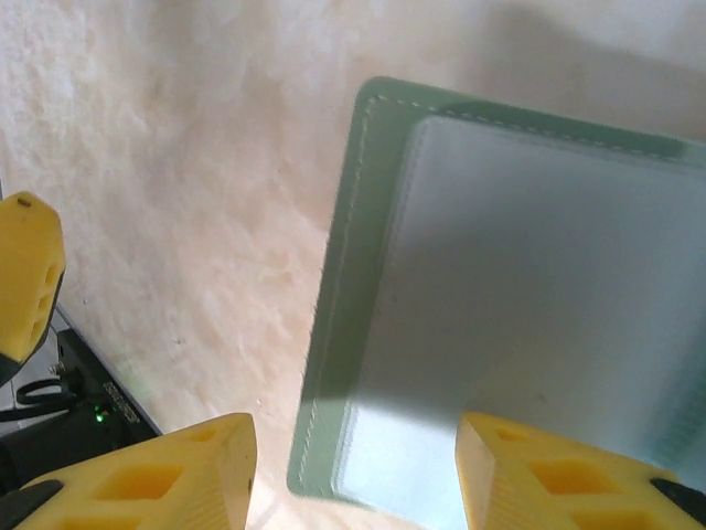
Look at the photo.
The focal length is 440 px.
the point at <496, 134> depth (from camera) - 8 cm
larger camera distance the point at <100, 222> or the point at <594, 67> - The point at <100, 222>
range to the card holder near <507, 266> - 8 cm
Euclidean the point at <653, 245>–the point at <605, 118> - 3 cm
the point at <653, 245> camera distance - 8 cm
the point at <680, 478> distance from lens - 8 cm
